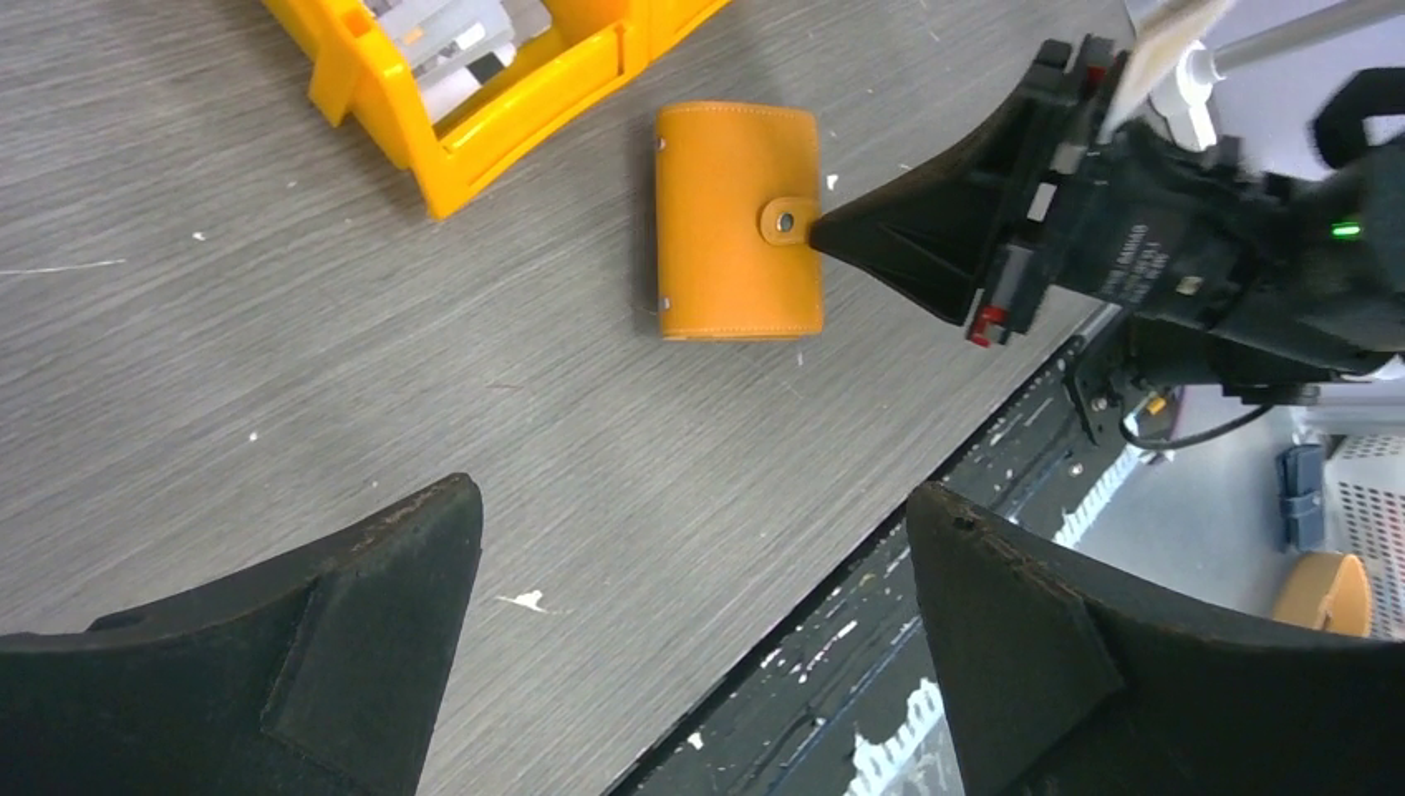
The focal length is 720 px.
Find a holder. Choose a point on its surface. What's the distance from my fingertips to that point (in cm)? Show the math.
Where the fingertips would meet: pixel (690, 488), depth: about 14.9 cm
Holder: pixel (738, 224), depth: about 31.9 cm
Ahead = object depth - fingertip depth = 31.9 - 14.9 = 17.0 cm
Right of the fingertips: about 1.8 cm
Down from the fingertips: about -9.7 cm
Straight-line distance = sqrt(ahead^2 + right^2 + down^2) = sqrt(17.0^2 + 1.8^2 + (-9.7)^2) = 19.7 cm
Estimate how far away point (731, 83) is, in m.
0.37
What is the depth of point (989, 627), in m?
0.10
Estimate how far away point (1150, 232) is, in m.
0.24
